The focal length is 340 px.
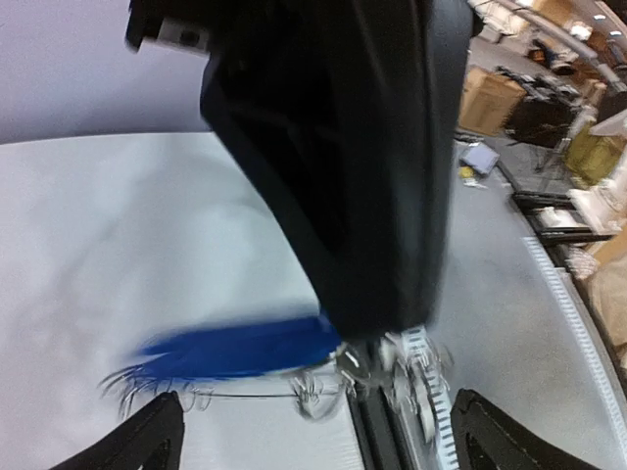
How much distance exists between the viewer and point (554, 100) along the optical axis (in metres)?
2.672

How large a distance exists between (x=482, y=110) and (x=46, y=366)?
10.942ft

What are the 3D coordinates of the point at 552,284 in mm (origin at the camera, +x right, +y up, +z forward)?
(473, -91, 529)

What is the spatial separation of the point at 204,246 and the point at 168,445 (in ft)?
1.199

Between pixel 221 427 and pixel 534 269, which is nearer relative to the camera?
pixel 221 427

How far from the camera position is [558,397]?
1.233 ft

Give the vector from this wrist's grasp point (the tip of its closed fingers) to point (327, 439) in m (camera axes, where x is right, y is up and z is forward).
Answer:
(0.019, -0.157, 0.216)

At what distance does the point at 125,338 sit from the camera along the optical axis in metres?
0.328

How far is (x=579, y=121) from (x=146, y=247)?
162.03 inches

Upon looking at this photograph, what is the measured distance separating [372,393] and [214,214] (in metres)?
0.318

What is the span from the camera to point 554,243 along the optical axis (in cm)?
60.8

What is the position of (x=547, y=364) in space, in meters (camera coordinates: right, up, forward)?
(0.378, -0.201, 0.412)

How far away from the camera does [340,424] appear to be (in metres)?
0.321

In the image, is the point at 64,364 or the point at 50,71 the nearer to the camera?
the point at 64,364

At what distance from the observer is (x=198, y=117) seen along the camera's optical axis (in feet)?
2.013

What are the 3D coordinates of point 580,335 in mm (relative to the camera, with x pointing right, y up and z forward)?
(503, -181, 460)

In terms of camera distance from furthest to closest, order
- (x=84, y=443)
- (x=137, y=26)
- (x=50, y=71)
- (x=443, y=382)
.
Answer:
(x=50, y=71)
(x=443, y=382)
(x=84, y=443)
(x=137, y=26)

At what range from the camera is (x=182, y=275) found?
15.57 inches

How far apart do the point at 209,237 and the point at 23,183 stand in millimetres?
359

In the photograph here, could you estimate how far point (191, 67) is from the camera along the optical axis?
20.76 inches

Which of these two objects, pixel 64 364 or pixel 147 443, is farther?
pixel 64 364

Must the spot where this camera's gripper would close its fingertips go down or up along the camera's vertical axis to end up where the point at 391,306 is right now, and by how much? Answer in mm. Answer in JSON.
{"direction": "up", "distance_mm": 44}

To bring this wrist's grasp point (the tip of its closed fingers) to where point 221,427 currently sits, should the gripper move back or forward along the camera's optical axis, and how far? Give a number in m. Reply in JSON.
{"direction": "forward", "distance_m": 0.203}

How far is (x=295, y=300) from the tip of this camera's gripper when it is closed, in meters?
0.320

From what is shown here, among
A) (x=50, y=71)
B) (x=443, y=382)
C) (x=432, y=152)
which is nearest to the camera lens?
(x=432, y=152)

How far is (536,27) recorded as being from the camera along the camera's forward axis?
1.734 ft

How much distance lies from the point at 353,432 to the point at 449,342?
0.597 ft
